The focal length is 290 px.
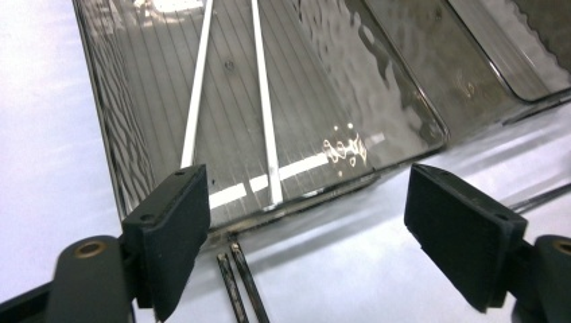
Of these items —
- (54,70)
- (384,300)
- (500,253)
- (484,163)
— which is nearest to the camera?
(500,253)

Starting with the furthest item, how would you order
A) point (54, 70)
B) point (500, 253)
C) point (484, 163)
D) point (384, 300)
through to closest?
point (484, 163) → point (54, 70) → point (384, 300) → point (500, 253)

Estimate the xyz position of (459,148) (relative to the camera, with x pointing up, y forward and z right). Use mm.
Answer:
(11, 237, 143)

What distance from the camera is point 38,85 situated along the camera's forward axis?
206 mm

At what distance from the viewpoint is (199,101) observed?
214 mm

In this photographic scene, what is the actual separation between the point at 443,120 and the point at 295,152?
11.1cm

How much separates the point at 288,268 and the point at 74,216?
0.137 m

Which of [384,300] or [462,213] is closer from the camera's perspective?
[462,213]

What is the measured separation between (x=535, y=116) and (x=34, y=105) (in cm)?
40.4

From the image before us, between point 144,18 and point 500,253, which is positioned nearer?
point 500,253

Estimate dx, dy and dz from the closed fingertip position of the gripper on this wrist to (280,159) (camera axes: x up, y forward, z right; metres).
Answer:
(0.009, 0.095, -0.013)

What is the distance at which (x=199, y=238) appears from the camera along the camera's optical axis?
0.091 metres

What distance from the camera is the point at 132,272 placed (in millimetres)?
64

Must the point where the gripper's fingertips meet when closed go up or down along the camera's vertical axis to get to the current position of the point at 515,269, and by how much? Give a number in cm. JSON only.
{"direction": "down", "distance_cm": 1.7}

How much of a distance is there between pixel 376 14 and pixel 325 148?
12.5 centimetres

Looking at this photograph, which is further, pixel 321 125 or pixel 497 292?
pixel 321 125

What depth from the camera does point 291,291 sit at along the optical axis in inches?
7.14

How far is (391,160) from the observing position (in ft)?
0.639

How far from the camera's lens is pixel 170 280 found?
0.070 m

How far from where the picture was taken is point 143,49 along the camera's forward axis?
0.226 metres

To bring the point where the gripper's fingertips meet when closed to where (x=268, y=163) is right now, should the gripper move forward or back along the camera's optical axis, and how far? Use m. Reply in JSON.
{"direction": "forward", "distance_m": 0.089}

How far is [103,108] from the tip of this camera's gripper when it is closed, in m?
0.095

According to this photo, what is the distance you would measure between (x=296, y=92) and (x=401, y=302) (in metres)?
0.166

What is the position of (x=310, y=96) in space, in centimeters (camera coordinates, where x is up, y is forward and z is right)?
(5.2, 23.2, 2.0)

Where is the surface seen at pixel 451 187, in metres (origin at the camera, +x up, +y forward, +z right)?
(-0.007, 0.081, 0.046)

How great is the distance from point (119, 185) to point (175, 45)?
157 millimetres

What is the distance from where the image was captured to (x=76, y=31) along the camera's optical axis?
0.226 metres
